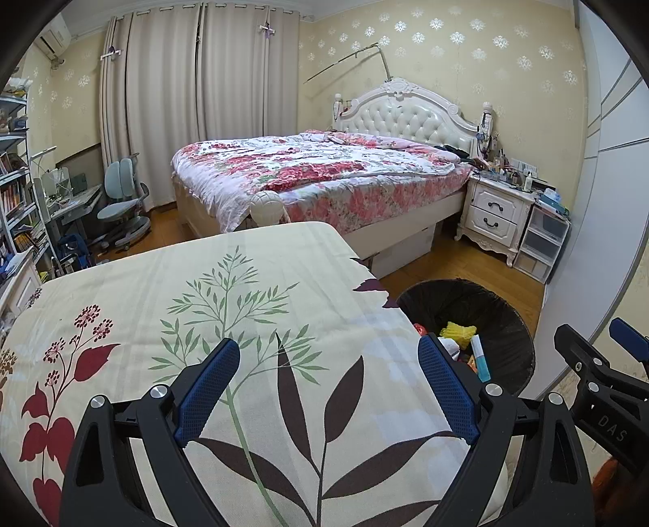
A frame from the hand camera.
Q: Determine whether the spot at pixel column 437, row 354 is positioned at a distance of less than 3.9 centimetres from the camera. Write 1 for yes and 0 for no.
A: 0
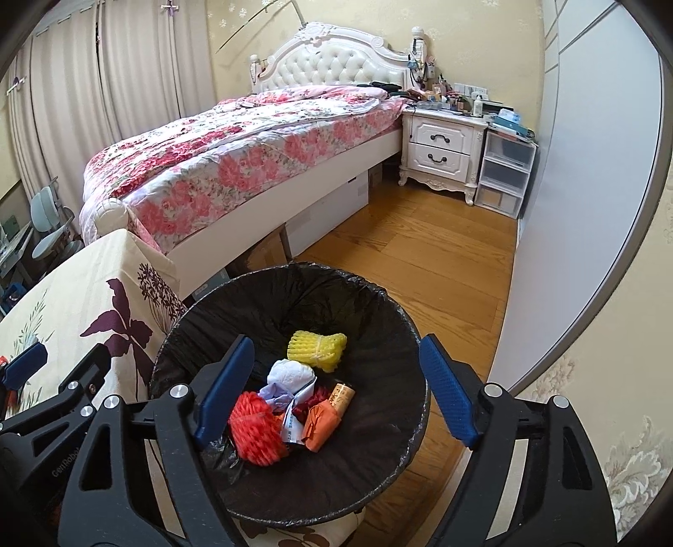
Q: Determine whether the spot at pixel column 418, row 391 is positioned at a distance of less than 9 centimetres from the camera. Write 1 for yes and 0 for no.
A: 0
